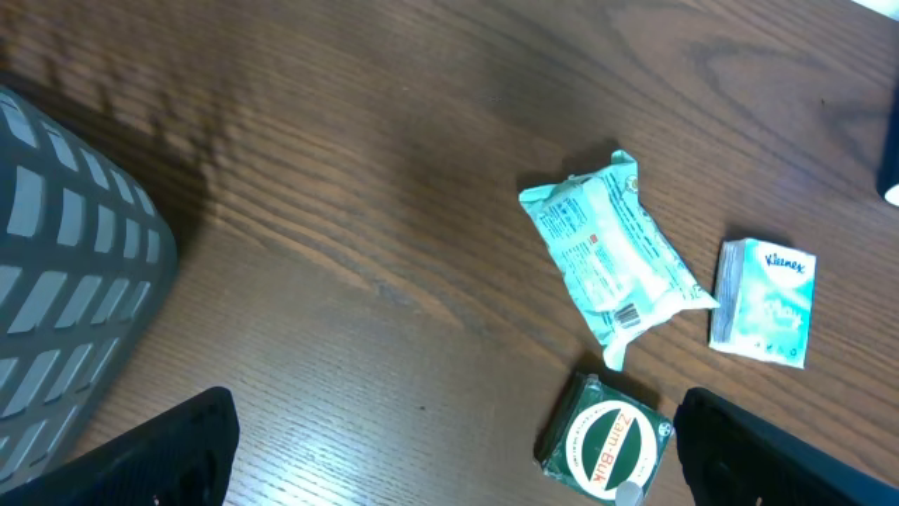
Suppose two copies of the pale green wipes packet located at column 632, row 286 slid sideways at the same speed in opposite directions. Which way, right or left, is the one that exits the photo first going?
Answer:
right
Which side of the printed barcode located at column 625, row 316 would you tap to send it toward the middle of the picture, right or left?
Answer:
right
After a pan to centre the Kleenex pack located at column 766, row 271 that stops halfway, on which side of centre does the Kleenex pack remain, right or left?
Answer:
right
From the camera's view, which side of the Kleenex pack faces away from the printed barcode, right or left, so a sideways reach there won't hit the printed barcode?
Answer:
right
